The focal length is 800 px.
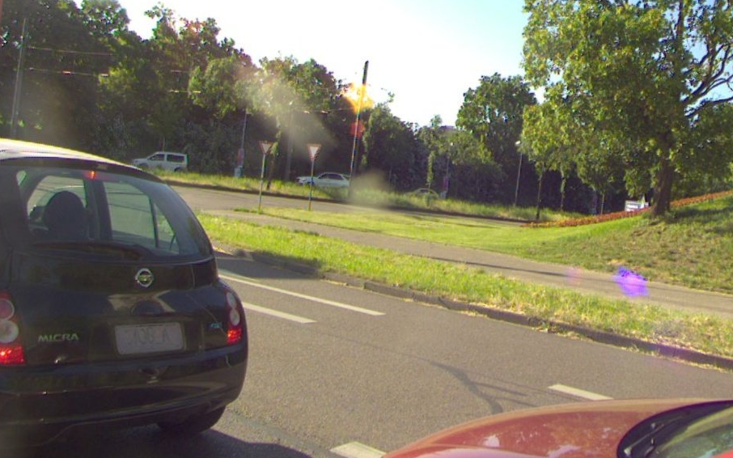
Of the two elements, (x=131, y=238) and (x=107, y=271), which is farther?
(x=131, y=238)

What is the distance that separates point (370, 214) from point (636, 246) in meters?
20.1

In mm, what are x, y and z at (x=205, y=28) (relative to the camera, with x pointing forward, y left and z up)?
(79719, 15486, 18792)

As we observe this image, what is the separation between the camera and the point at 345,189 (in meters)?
61.1

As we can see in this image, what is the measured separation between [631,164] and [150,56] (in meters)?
50.3

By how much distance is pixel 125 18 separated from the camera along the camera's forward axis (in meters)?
76.9

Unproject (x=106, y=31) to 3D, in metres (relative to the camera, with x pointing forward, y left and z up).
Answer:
(74.41, 22.99, 17.05)

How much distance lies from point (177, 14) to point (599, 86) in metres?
63.4

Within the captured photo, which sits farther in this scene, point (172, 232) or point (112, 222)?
point (172, 232)

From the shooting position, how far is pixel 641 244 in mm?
21550

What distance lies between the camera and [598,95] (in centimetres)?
2126

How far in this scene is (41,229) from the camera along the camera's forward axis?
14.4 feet

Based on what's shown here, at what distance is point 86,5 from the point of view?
77.0 m

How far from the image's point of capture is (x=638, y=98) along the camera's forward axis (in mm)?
21649

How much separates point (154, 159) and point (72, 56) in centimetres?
1126

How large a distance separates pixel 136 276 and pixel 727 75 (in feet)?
78.6

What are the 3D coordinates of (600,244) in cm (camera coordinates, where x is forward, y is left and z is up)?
(2292, -692, -46)

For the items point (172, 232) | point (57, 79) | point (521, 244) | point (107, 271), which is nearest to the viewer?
point (107, 271)

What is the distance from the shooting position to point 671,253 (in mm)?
20095

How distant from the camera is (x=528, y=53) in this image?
2192 centimetres

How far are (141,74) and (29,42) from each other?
11541 mm

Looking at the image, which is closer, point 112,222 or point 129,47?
point 112,222

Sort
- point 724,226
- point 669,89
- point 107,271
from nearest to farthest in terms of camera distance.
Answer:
point 107,271
point 669,89
point 724,226
